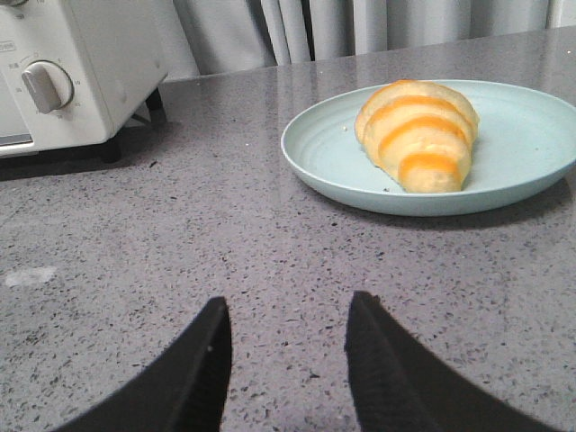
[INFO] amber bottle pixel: amber bottle not visible
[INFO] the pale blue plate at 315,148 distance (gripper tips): 24.3 centimetres
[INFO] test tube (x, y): not in this picture
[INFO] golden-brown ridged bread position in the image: 418,133
